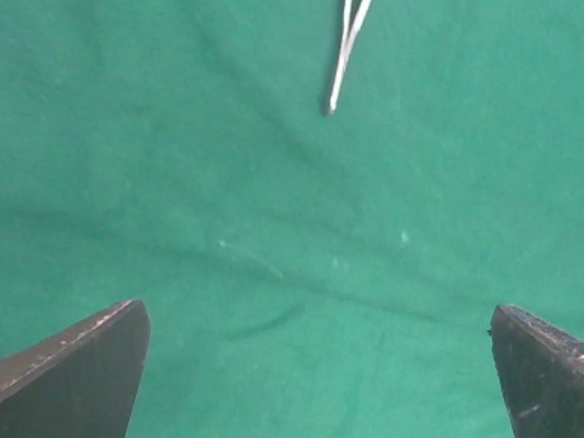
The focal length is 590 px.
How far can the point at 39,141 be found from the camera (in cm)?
23.4

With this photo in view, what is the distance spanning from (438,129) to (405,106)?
19 mm

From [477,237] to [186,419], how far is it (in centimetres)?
15.4

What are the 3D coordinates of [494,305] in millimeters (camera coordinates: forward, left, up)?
(277, -97, -42)

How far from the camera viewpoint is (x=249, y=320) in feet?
0.833

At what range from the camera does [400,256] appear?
266 millimetres

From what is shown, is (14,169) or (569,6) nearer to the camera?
(14,169)

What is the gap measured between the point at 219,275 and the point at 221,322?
2.0 cm

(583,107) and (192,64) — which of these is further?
(583,107)

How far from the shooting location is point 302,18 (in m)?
0.252

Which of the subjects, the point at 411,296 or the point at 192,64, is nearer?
the point at 192,64

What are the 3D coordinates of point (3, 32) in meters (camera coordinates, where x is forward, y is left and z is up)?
(0.230, 0.108, 0.070)

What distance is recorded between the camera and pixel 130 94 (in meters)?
0.240

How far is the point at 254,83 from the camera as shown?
25.0 centimetres

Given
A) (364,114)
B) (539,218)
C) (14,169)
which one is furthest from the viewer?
(539,218)

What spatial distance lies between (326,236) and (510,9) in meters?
0.136

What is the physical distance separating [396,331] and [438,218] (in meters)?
0.055

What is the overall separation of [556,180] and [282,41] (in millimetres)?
146

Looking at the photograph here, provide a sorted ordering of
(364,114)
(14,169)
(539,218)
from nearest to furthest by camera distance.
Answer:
(14,169), (364,114), (539,218)

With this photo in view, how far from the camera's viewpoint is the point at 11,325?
23.5 cm

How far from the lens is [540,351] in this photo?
114 mm

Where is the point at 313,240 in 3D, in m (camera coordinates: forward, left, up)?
(0.258, -0.009, -0.010)

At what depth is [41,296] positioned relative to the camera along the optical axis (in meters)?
0.237
